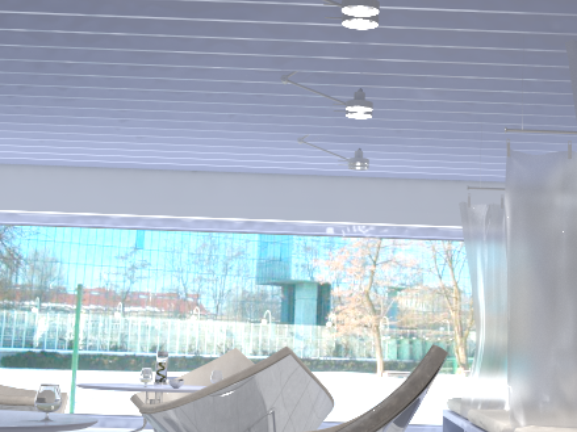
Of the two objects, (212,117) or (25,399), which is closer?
(25,399)

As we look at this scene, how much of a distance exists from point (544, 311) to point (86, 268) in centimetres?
790

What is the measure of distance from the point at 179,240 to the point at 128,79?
5.35 m

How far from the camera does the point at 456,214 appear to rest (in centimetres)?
1127

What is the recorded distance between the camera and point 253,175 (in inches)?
450

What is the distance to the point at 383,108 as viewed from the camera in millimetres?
8204

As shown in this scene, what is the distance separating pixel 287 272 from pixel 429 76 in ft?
19.2

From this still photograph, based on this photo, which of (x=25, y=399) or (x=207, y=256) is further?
(x=207, y=256)

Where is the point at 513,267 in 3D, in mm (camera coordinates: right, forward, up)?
(1199, 6184, -275)

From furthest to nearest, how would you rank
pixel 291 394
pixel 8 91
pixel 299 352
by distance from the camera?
1. pixel 299 352
2. pixel 8 91
3. pixel 291 394

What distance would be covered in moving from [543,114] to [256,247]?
5.55 meters

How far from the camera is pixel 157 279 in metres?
13.2

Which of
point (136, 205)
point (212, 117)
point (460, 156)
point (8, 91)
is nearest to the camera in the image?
point (8, 91)

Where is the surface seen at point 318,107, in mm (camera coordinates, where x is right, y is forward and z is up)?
(214, 8242, 773)

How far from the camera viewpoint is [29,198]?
11523mm

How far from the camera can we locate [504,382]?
327 inches

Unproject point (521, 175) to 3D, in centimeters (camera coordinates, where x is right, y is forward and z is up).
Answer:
(126, 625, 22)

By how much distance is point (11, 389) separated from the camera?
694cm

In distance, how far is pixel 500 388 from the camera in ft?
27.3

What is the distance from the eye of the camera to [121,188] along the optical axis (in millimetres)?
11487

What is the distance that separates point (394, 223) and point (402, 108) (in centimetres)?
321

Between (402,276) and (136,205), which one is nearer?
(136,205)

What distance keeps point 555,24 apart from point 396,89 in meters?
1.92
